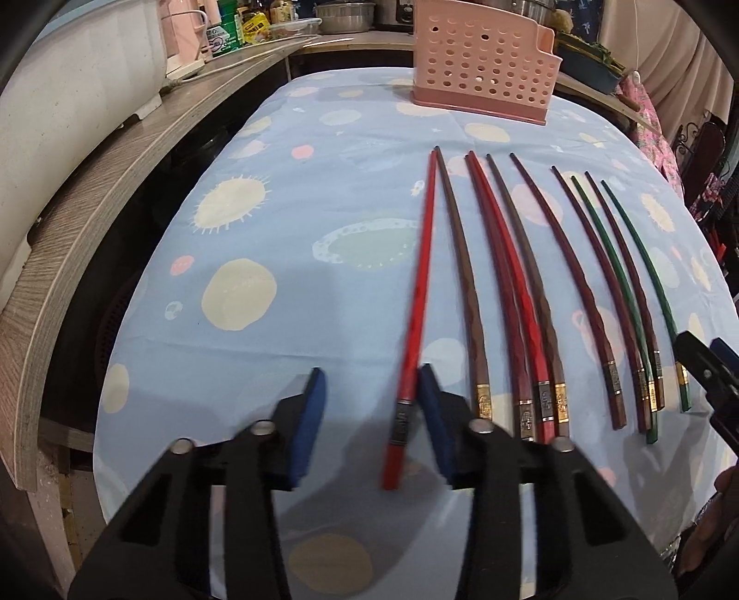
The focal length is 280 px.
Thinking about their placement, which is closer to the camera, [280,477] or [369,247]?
[280,477]

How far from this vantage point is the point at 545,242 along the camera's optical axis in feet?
0.54

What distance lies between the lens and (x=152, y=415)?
4.43 inches

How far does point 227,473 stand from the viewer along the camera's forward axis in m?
0.06

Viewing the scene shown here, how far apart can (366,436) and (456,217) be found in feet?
0.46

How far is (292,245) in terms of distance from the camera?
0.547 ft

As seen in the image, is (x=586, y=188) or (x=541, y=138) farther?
(x=541, y=138)

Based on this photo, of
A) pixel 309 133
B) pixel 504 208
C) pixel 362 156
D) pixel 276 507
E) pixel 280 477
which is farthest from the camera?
pixel 309 133

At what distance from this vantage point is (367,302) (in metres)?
0.15

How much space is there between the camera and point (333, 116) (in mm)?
263

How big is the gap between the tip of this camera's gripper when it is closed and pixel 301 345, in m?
0.04

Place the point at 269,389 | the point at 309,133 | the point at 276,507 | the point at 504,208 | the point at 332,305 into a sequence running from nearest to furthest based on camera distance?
the point at 276,507, the point at 269,389, the point at 332,305, the point at 504,208, the point at 309,133

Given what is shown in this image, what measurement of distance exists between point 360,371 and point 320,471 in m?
0.05

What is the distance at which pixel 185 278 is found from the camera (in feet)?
0.52

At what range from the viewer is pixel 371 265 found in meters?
0.16

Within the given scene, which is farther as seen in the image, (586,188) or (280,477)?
(586,188)

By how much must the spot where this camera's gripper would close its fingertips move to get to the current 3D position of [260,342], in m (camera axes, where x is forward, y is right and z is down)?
(0.005, -0.055, -0.013)

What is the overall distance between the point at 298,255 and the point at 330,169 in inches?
3.49

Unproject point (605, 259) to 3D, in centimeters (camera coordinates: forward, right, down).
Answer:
(15.3, 17.1, -2.9)

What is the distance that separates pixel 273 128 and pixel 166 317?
0.747ft

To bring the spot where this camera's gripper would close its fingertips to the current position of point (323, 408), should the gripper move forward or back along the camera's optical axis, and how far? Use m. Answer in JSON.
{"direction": "back", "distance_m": 0.019}

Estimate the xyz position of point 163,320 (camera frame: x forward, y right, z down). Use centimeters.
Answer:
(14.2, -12.9, 1.3)

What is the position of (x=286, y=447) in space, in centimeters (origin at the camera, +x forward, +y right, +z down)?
(7.0, -2.4, 4.2)

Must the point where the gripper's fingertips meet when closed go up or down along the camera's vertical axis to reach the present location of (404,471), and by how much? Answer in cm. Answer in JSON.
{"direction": "down", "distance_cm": 3.8}

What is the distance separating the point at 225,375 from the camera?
12.6 cm

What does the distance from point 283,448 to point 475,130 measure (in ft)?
1.01

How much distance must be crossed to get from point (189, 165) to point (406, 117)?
0.38 metres
